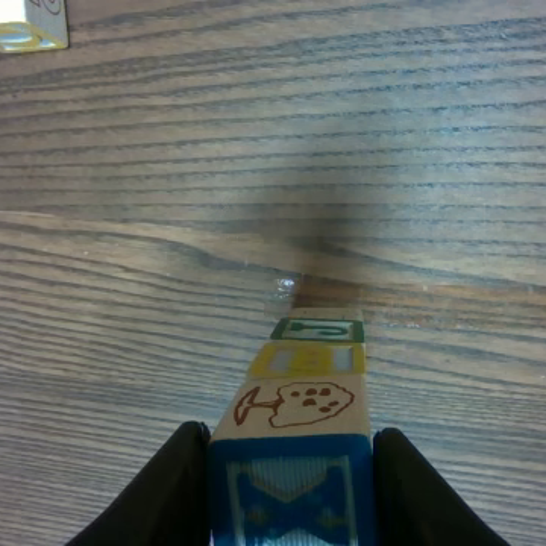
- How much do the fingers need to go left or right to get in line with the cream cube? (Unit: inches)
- Left 4.3 inches
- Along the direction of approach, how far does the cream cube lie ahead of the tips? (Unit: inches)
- 5.0 inches
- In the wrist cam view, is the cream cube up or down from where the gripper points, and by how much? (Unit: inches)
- Up 3.1 inches
